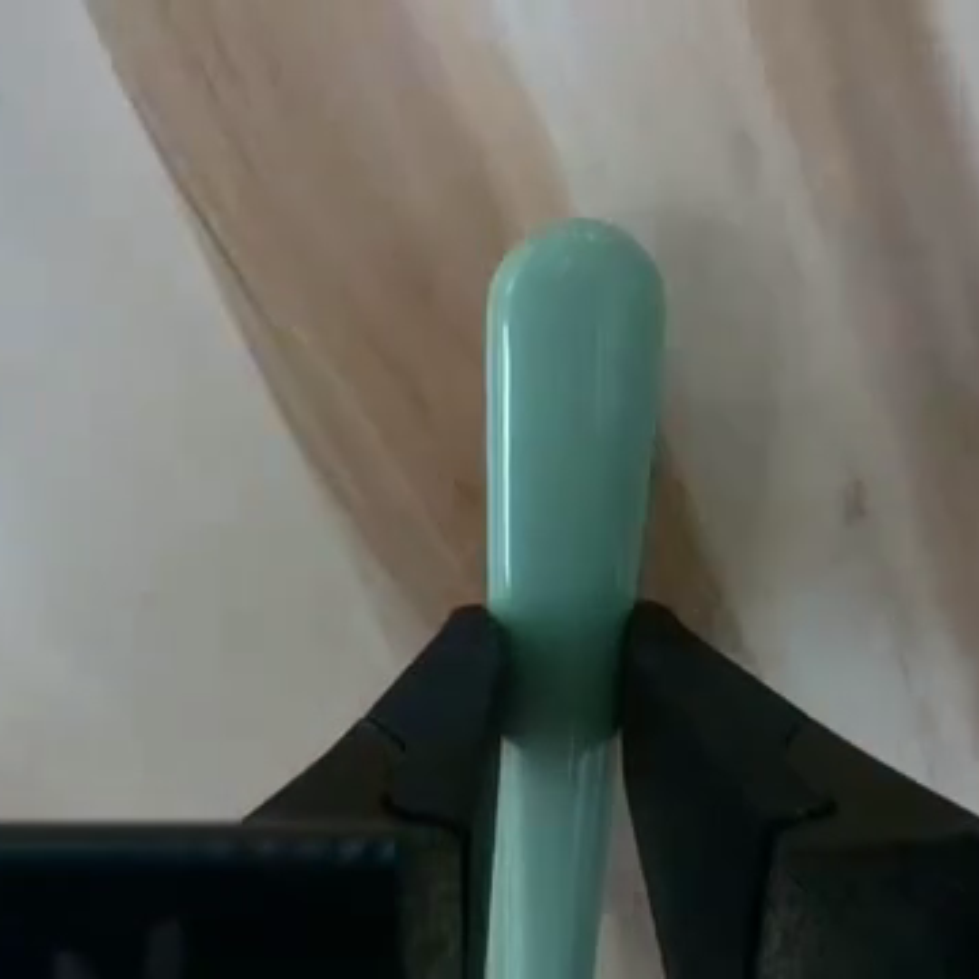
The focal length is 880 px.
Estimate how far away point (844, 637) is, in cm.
11.6
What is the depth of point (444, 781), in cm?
6.4
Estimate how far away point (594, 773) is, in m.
0.104
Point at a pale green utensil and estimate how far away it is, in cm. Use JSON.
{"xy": [575, 300], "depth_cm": 9.1}
